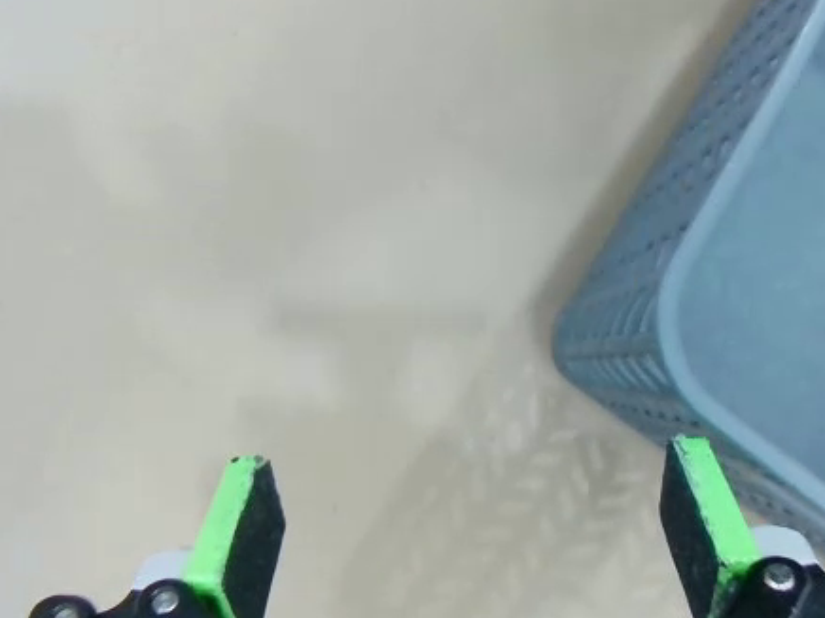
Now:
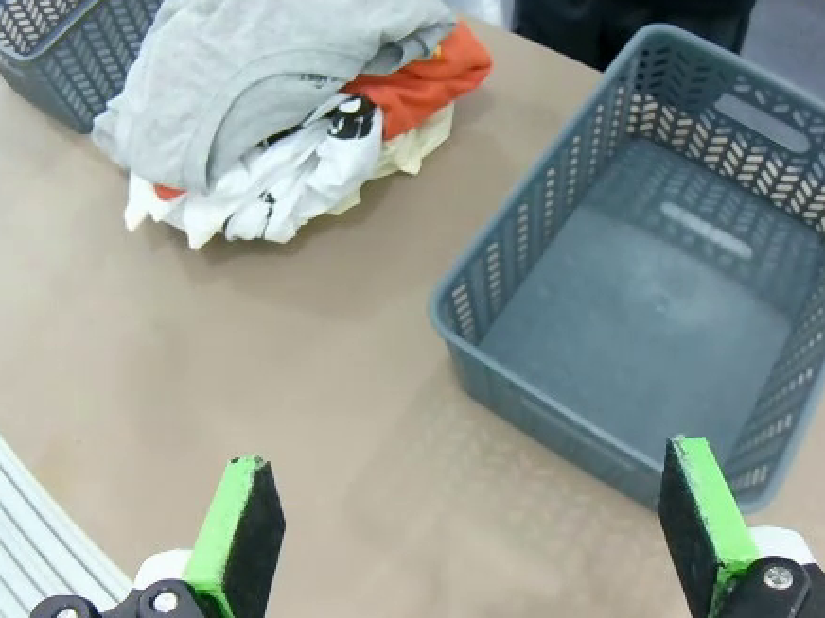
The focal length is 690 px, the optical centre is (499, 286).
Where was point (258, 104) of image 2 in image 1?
out of view
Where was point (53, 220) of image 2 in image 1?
out of view
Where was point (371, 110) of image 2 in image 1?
out of view
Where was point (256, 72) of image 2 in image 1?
out of view
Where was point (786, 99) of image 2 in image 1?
out of view
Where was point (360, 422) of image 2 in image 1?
[367, 426]
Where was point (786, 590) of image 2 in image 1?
on the gripper
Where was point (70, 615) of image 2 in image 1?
on the gripper
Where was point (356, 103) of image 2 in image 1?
out of view
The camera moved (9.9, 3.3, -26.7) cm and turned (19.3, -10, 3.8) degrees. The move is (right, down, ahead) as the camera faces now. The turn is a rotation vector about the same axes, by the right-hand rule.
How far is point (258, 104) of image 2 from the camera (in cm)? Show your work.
Match in image 1: out of view, so can't triangulate
Depth ≈ 44.9 cm
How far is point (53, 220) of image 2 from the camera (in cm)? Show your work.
Match in image 1: out of view, so can't triangulate
Depth ≈ 56.0 cm
